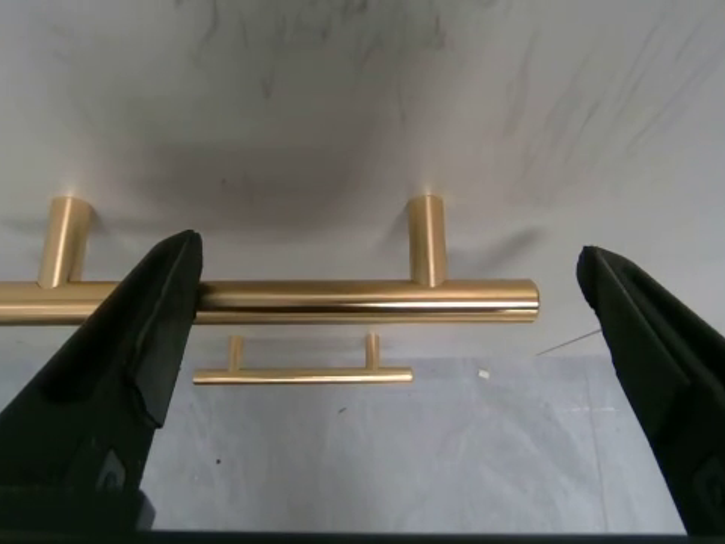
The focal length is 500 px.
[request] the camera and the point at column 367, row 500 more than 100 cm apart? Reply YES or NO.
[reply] NO
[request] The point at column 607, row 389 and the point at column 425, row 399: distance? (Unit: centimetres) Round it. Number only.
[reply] 20
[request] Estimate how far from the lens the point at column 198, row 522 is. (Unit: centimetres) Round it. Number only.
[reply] 49
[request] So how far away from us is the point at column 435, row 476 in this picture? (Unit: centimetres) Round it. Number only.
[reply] 51
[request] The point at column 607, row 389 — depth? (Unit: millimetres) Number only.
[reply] 534
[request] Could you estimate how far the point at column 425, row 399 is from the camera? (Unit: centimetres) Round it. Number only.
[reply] 53
